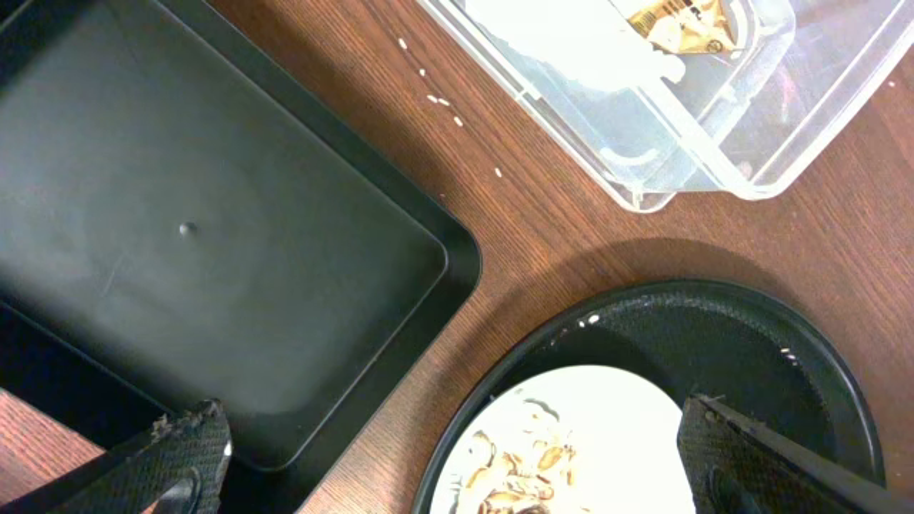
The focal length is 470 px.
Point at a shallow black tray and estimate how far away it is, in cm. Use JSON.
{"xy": [236, 269], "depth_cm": 25.3}
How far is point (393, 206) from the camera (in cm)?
27.2
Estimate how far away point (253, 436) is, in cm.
26.0
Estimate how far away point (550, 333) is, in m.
0.29
